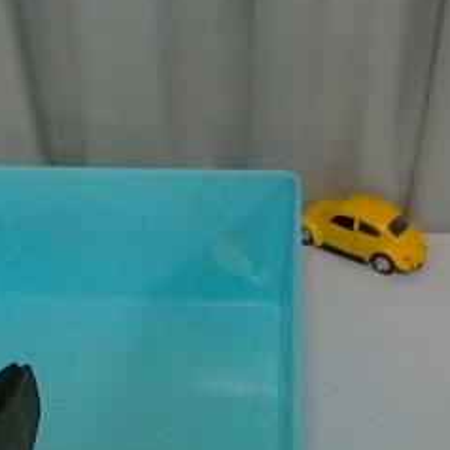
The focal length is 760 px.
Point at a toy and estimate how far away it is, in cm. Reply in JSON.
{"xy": [362, 227], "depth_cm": 56.1}
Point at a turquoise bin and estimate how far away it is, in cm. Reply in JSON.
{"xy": [142, 286], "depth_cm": 52.4}
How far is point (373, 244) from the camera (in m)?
0.557
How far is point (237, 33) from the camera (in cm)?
52.3
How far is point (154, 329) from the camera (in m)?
0.501
